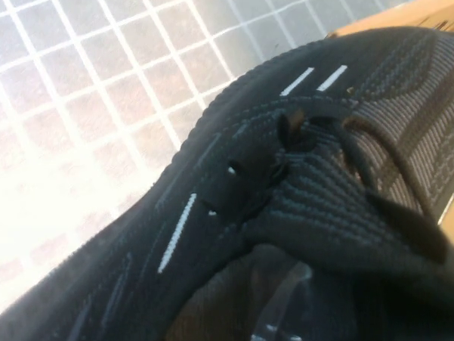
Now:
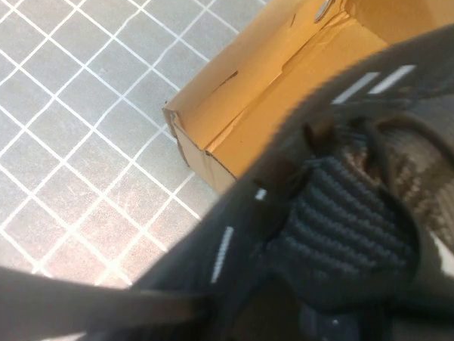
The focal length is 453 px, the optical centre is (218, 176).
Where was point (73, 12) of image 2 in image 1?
out of view
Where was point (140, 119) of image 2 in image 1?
[249, 50]
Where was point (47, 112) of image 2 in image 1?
[172, 8]
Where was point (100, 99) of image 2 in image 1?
[221, 19]
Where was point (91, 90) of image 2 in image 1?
[216, 8]
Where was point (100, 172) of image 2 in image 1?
[200, 78]
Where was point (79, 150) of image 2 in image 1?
[189, 53]
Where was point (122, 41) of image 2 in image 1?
out of view
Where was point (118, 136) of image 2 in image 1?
[226, 56]
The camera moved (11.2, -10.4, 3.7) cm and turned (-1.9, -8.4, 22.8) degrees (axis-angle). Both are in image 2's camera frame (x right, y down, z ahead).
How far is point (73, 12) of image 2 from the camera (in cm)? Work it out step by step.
Same point in image 1: out of view, so can't triangulate
Estimated depth ~ 44.0 cm
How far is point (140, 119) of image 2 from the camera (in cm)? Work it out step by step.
Same point in image 1: (249, 50)
Lens distortion: small
With the camera's turn undone = (249, 50) rotated by (1.9, 8.4, -22.8) degrees = (260, 17)
Disparity in x = 260 - 140 = 120 px
Pixels from centre = 260 - 218 = 42 px
Depth = (focal length * move right - pixels from centre * move ahead) / disparity = (453 * 11.2 - 42 * 3.7) / 120 = (5073.6 - 155.4) / 120 = 4918.2 / 120 = 41.0 cm
